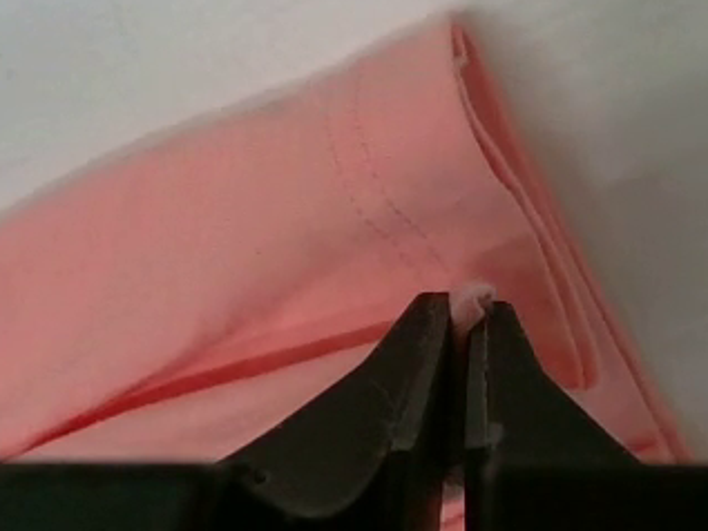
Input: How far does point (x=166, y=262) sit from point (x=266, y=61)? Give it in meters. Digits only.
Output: 0.048
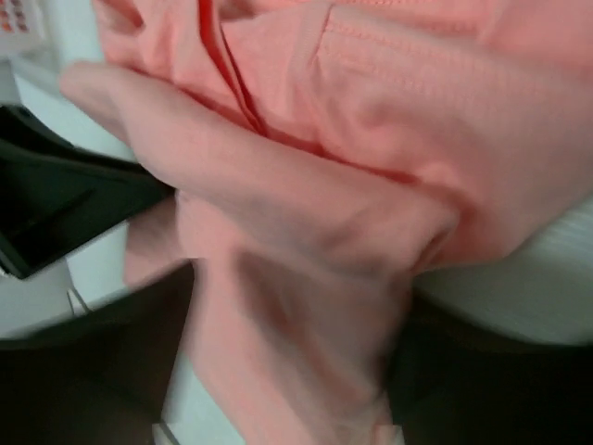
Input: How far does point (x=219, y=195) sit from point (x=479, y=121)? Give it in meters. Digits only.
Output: 0.082
